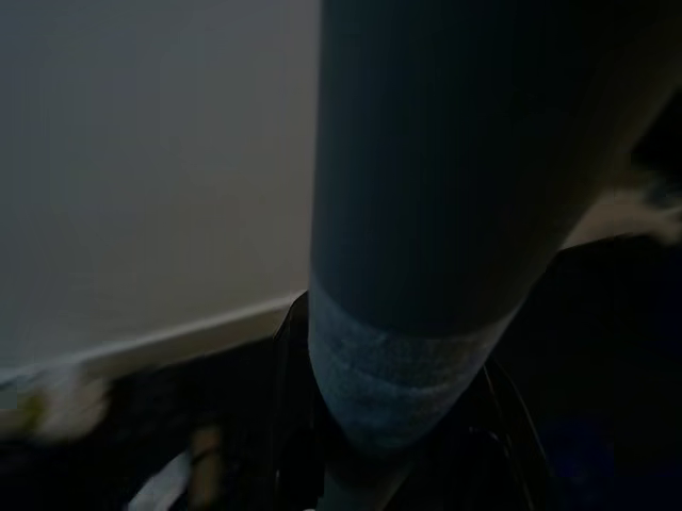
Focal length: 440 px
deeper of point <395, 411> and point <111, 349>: point <111, 349>
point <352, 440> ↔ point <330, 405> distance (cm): 0.8
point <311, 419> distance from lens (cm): 6.2
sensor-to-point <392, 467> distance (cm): 7.6
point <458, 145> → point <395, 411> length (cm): 4.0
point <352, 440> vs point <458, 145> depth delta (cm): 2.8
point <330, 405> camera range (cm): 6.5
